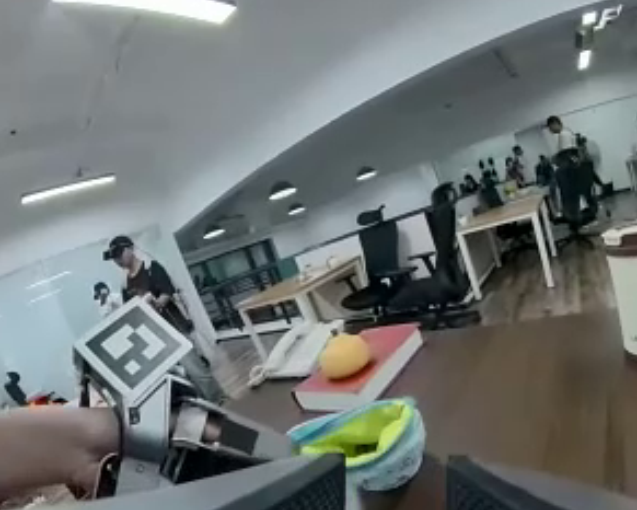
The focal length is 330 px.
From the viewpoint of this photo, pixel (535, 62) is 173 inches away.
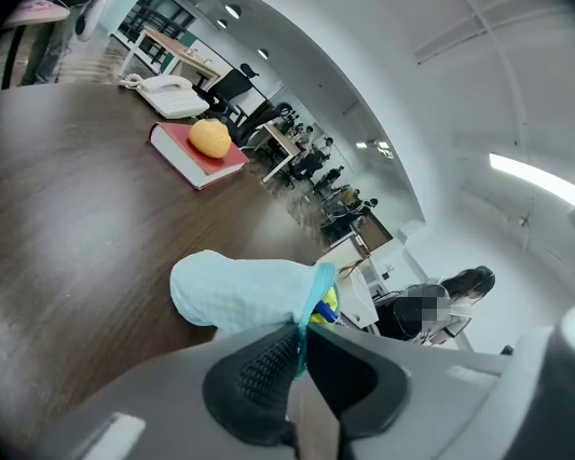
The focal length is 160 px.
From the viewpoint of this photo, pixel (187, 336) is 6 inches away.
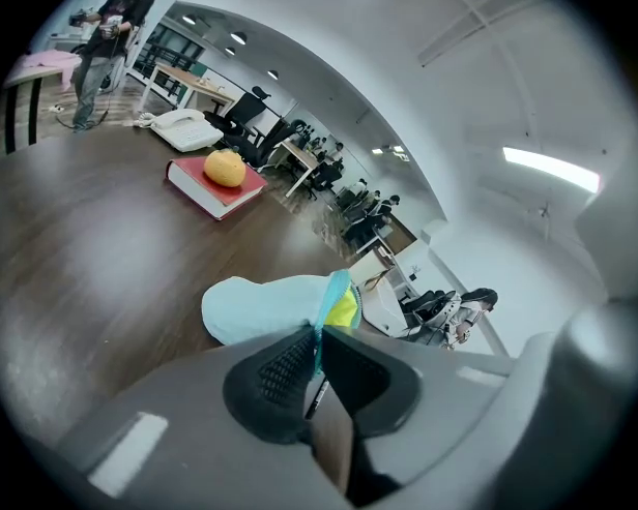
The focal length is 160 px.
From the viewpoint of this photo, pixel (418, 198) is 147 inches away.
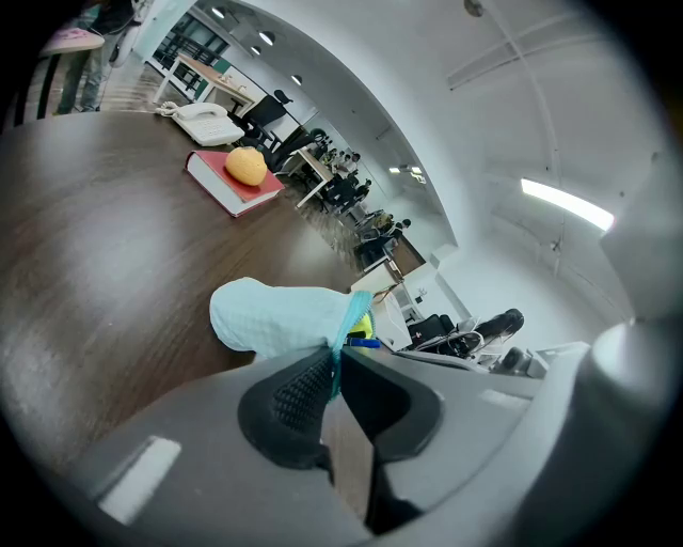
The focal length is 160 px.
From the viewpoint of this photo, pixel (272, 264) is 13 inches away.
